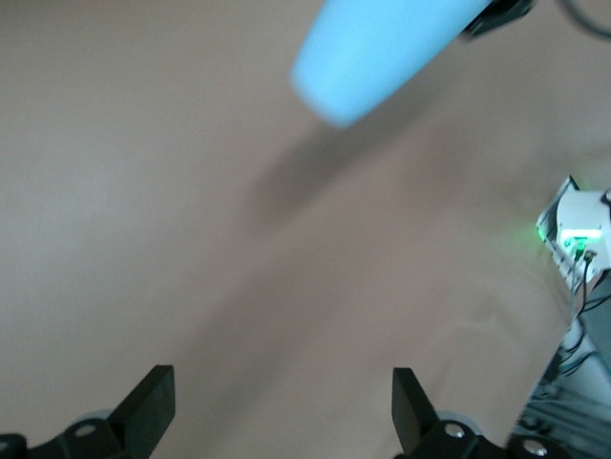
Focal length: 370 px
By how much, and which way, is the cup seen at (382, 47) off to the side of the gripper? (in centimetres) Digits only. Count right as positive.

7.1

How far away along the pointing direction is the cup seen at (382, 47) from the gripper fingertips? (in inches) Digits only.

6.3

